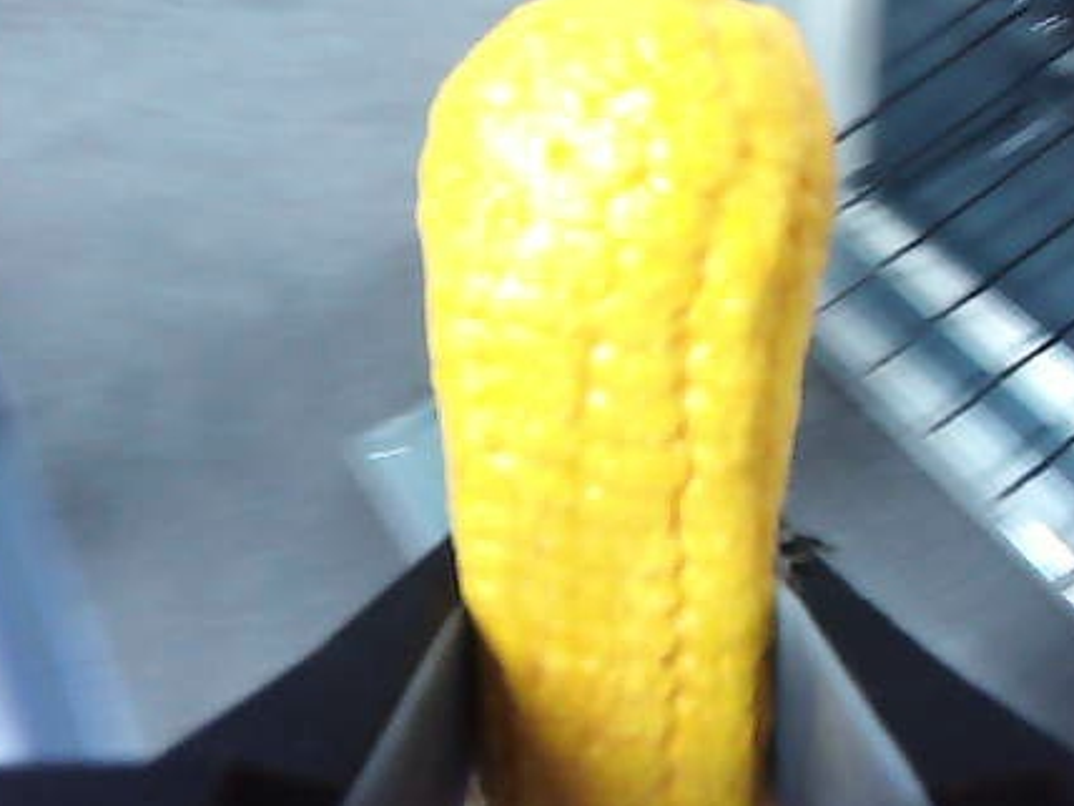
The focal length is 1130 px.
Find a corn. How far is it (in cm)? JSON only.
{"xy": [631, 156], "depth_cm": 8.7}
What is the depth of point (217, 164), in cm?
47.8
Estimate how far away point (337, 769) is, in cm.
8.0
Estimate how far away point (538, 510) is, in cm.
9.6
